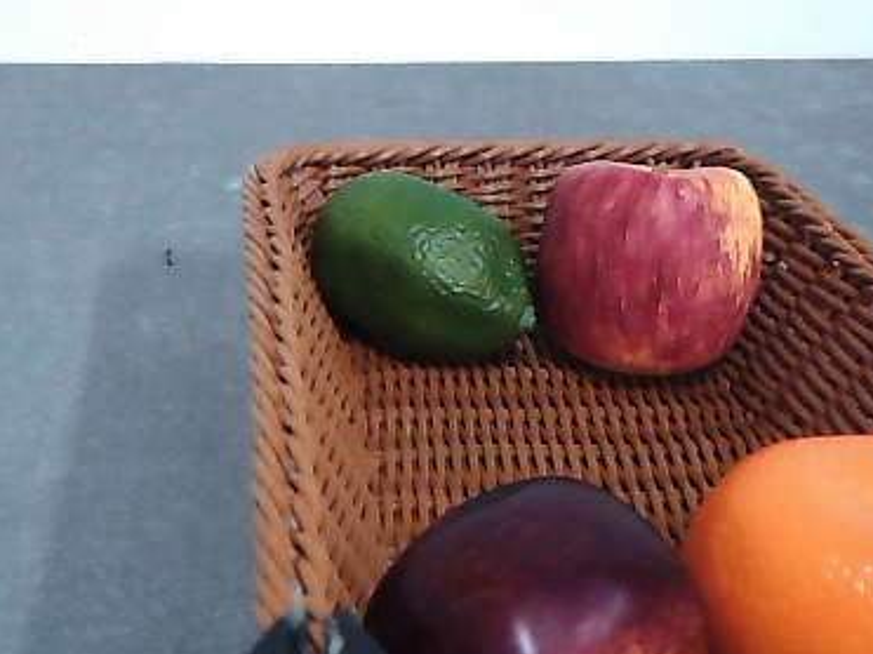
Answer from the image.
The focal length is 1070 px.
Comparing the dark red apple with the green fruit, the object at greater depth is the green fruit.
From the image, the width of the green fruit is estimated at 5.7 cm.
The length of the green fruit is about 8.2 cm.
